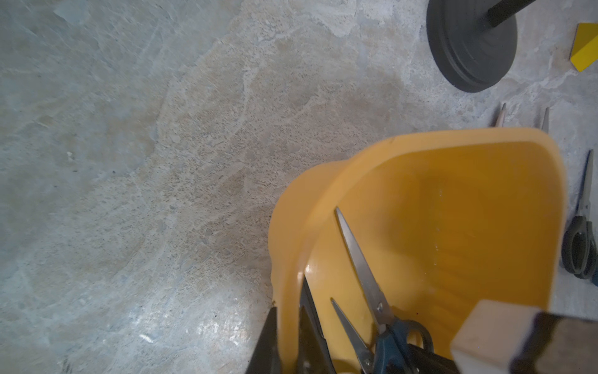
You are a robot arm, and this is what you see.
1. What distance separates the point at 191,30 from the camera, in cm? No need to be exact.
14 cm.
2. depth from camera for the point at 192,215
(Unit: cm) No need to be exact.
14 cm.
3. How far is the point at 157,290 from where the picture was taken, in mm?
131 mm.
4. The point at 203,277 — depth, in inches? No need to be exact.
5 in.
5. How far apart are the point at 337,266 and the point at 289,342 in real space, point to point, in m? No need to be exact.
0.09 m.
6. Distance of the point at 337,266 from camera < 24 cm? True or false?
True.
